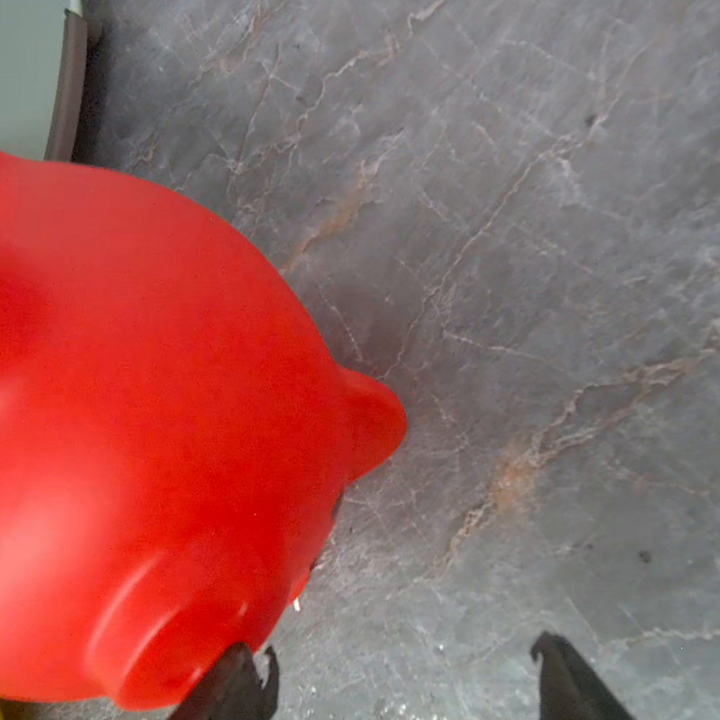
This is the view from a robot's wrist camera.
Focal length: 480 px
**Question:** How does the arm need to move the fingertips, in the gripper frame, to reach the red pig?
a: right by 5 centimeters, down by 5 centimeters and forward by 0 centimeters
b: left by 5 centimeters, up by 5 centimeters and forward by 0 centimeters
c: left by 5 centimeters, down by 5 centimeters and forward by 0 centimeters
d: right by 5 centimeters, up by 5 centimeters and forward by 0 centimeters
**Answer:** b

